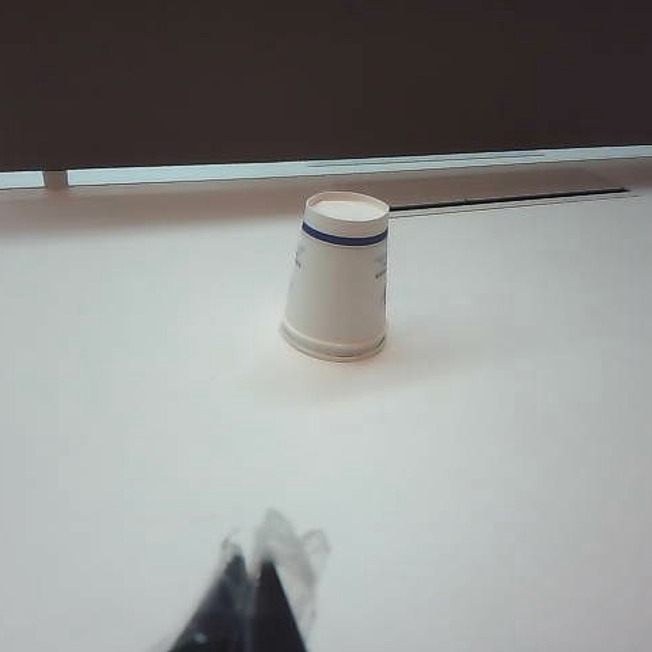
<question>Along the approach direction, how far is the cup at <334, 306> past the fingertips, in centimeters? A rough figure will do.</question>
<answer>29 centimeters</answer>
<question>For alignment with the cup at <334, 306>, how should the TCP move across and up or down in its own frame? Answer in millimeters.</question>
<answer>23 millimeters right, 102 millimeters down</answer>
